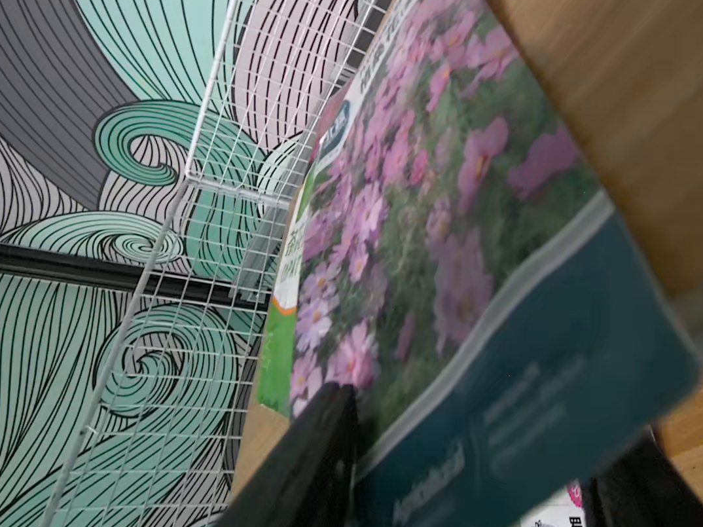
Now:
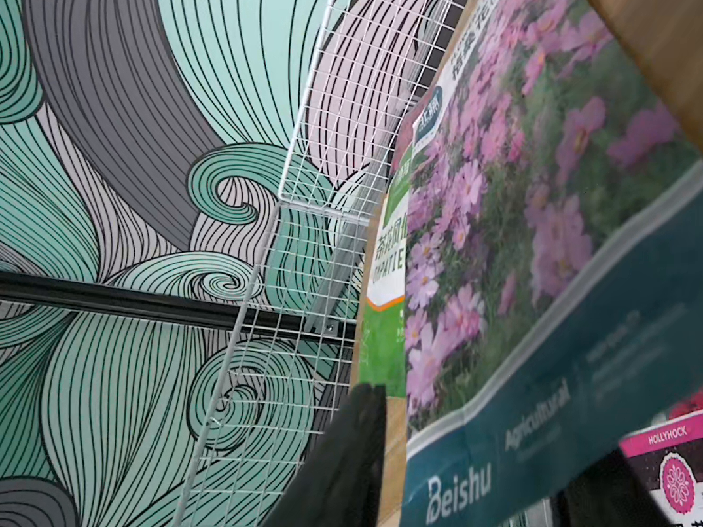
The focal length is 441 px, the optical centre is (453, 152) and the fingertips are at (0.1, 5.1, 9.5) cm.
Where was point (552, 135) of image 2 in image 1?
[454, 159]
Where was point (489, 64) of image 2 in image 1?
[396, 78]
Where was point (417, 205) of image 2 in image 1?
[315, 230]
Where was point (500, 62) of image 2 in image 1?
[406, 76]
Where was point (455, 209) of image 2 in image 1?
[354, 236]
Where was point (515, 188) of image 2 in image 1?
[416, 214]
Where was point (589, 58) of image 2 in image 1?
[494, 76]
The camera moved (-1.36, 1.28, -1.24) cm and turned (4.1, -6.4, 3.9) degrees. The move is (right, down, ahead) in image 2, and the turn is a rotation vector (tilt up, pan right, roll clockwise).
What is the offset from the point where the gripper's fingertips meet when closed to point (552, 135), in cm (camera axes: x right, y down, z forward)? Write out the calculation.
Same point in image 1: (454, 159)
Lens distortion: small
Corrected for the turn = (454, 159) rotated by (-4.1, 6.4, -3.9) degrees = (505, 189)
Shift in y = 189 - 135 = 54 px
Pixels from centre = 189 - 152 = 37 px
Depth = (focal length * move down - pixels from centre * move ahead) / shift = (441 * 1.28 - 37 * (-1.24)) / 54 = (564.48 - (-45.88)) / 54 = 610.36 / 54 = 11.3 cm
Right of the camera = (x - centre x) * depth / focal length = (552 - 453) * 11.3 / 441 = 2.5 cm
Down from the camera = (y - centre y) * depth / focal length = (135 - 152) * 11.3 / 441 = -0.4 cm
From the fingertips = (right, down, depth) - fingertips = (2.5, -0.4, 11.3) - (0.1, 5.1, 9.5) = (2.4, -5.5, 1.8) cm
Between the fingers? no
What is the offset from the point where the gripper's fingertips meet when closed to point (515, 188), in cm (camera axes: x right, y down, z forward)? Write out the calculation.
Same point in image 1: (416, 214)
Lens distortion: small
Corrected for the turn = (416, 214) rotated by (-4.1, 6.4, -3.9) degrees = (471, 247)
Shift in y = 247 - 188 = 59 px
Pixels from centre = 247 - 152 = 95 px
Depth = (focal length * move down - pixels from centre * move ahead) / shift = (441 * 1.28 - 95 * (-1.24)) / 59 = (564.48 - (-117.8)) / 59 = 682.28 / 59 = 11.6 cm
Right of the camera = (x - centre x) * depth / focal length = (515 - 453) * 11.6 / 441 = 1.6 cm
Down from the camera = (y - centre y) * depth / focal length = (188 - 152) * 11.6 / 441 = 0.9 cm
From the fingertips = (right, down, depth) - fingertips = (1.6, 0.9, 11.6) - (0.1, 5.1, 9.5) = (1.5, -4.2, 2.1) cm
Between the fingers? no
